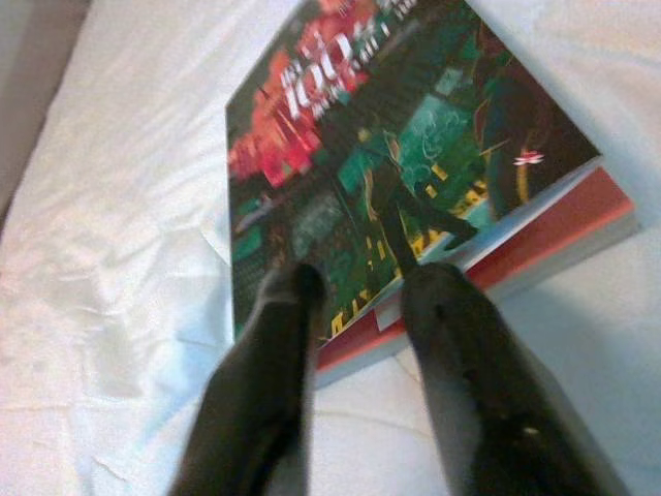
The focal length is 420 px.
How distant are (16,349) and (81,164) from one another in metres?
0.238

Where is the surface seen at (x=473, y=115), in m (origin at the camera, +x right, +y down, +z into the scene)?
(0.042, -0.037, 0.119)

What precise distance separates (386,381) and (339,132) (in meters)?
0.098

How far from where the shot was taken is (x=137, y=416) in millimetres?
207

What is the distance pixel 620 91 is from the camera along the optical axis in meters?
0.104

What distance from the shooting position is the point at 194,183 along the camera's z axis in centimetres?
26.6

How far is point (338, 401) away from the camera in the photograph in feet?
0.440

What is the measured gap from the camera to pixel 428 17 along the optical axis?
15.3 cm

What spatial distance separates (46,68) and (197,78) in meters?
0.769

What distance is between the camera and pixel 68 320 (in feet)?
1.112

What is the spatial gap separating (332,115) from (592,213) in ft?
0.369

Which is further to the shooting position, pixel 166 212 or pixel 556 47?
pixel 166 212

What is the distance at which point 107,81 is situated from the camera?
2.004 ft

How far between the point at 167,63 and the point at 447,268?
16.32 inches

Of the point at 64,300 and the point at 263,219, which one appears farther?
the point at 64,300

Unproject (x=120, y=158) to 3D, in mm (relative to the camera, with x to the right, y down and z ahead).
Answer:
(-208, -86, 414)

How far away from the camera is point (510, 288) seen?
0.105m

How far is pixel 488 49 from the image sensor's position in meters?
0.125

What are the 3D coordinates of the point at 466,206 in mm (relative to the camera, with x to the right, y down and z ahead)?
(36, -10, 110)

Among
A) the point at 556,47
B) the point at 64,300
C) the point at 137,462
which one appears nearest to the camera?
the point at 556,47

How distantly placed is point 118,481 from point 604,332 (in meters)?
0.218

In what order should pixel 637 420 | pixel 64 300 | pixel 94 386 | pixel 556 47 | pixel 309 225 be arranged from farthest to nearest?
pixel 64 300, pixel 94 386, pixel 309 225, pixel 556 47, pixel 637 420

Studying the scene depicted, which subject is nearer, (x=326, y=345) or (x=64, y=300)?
(x=326, y=345)
